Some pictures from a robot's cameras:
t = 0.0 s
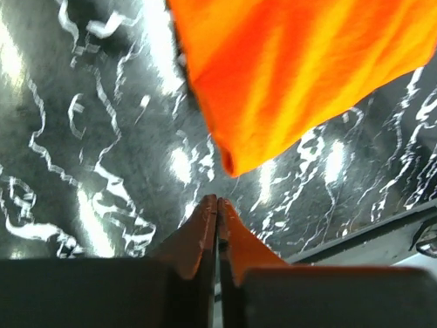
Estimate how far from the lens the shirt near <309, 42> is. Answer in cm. 17.5 cm.
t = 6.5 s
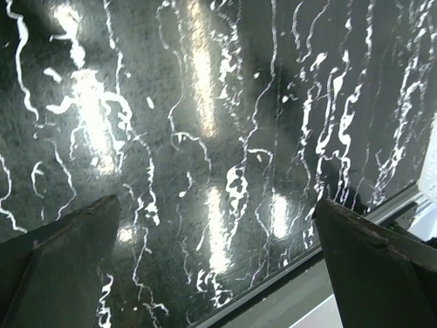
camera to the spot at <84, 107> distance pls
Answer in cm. 22.9 cm.
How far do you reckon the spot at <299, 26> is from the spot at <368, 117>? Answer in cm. 19.2 cm.
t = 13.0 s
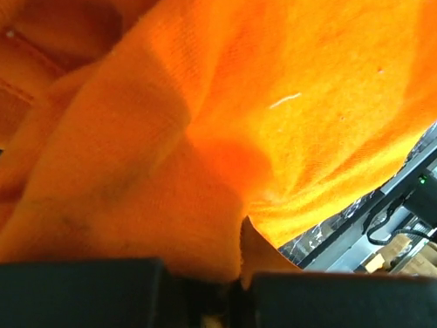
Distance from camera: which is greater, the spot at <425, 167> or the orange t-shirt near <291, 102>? The spot at <425, 167>.
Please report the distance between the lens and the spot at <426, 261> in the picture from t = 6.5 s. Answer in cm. 7.9 cm.
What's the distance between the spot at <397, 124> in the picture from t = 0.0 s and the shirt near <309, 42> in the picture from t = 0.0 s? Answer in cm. 18.5 cm.
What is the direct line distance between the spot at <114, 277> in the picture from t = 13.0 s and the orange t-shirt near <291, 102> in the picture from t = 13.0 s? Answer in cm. 8.9 cm.
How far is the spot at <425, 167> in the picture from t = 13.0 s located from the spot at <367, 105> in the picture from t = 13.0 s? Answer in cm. 43.3 cm.
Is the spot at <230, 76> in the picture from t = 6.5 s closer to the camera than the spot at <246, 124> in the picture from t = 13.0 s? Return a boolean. False
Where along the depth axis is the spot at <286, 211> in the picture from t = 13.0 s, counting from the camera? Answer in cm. 16.0 cm.
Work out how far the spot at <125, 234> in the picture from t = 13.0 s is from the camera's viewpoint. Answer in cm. 7.1 cm.
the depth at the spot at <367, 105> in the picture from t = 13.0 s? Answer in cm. 14.0 cm.
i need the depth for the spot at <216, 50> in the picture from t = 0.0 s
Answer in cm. 17.6 cm.
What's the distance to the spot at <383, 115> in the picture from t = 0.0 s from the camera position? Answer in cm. 29.7 cm.
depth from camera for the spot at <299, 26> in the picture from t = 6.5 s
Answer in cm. 30.5 cm.
